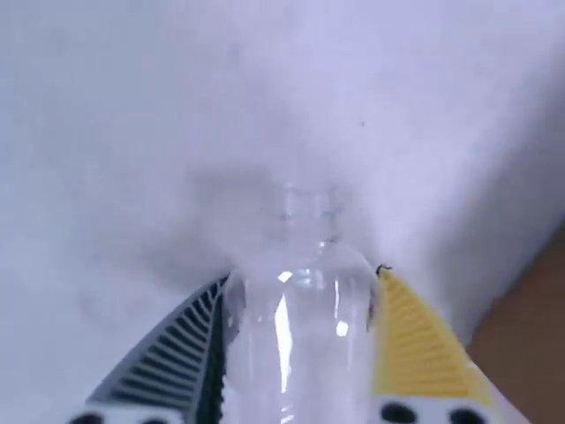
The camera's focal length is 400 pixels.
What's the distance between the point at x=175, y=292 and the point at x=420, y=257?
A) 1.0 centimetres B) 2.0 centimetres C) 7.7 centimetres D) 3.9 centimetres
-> C)
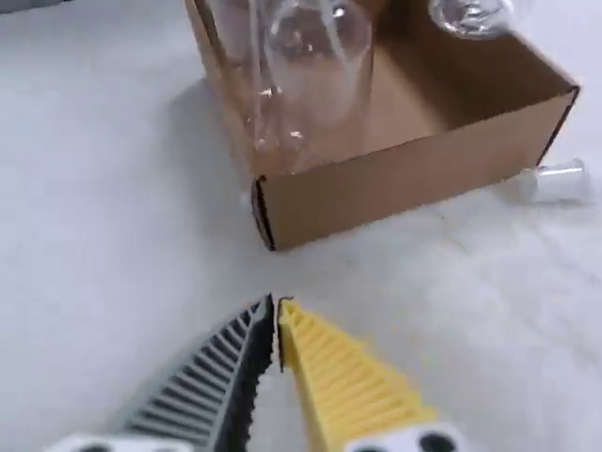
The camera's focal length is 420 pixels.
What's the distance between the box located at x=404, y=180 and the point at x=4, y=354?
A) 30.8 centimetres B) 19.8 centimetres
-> B)
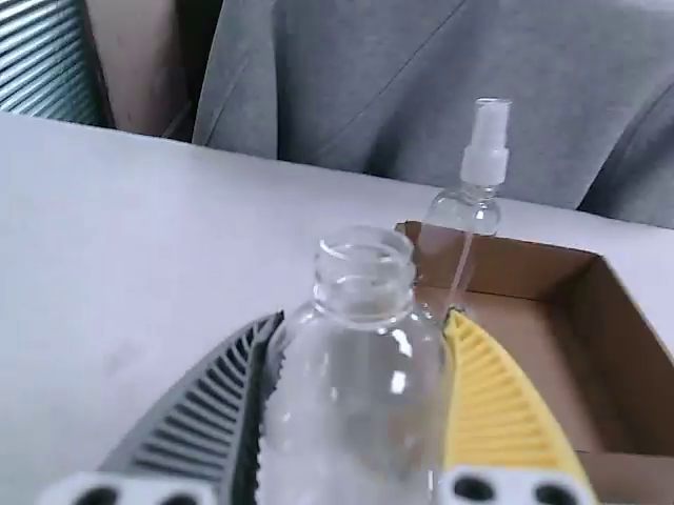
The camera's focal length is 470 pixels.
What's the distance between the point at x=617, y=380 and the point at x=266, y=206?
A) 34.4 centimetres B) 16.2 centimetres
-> A)
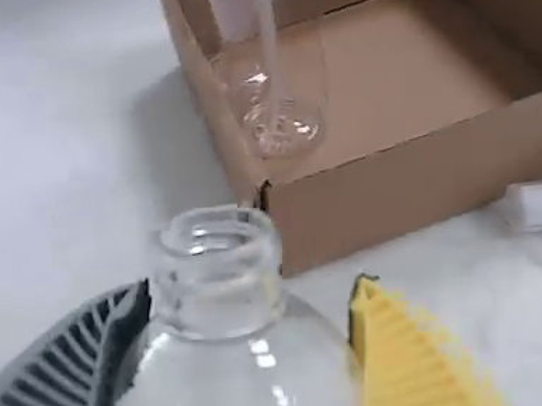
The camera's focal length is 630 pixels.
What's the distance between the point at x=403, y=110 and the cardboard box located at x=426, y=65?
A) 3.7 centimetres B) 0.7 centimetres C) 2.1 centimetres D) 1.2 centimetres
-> A)
